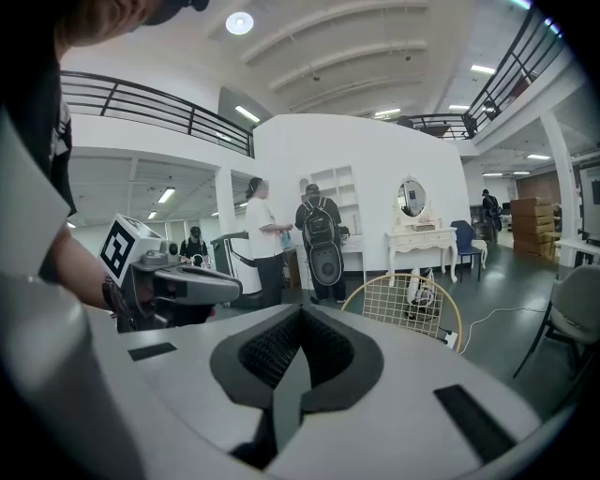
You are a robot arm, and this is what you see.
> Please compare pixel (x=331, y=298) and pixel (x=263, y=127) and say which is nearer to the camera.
pixel (x=331, y=298)
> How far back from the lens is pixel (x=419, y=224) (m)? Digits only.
1.62
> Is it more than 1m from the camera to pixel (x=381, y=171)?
yes
